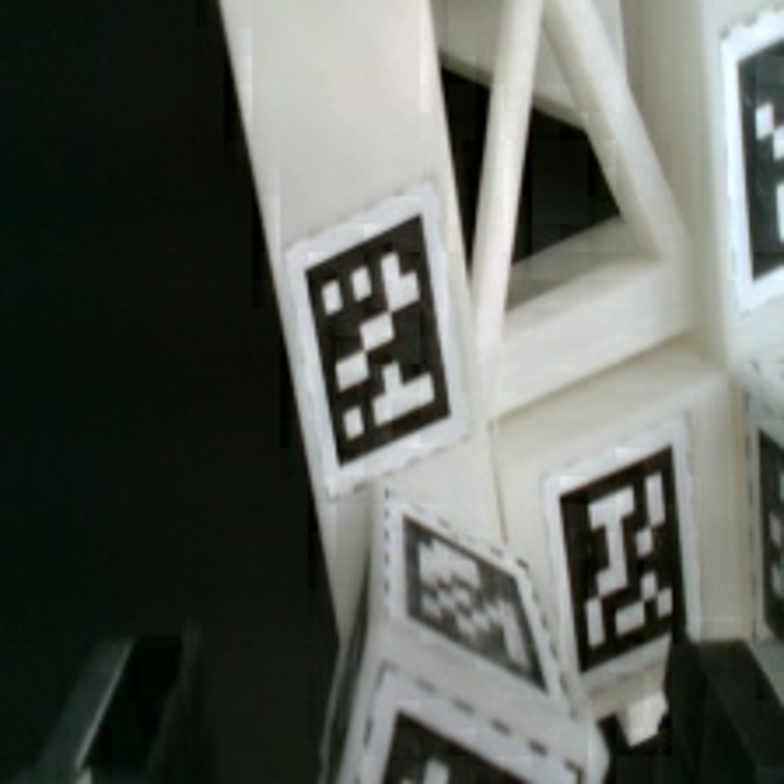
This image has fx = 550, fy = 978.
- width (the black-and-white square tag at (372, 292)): 2.4 centimeters
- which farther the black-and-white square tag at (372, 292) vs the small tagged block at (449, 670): the black-and-white square tag
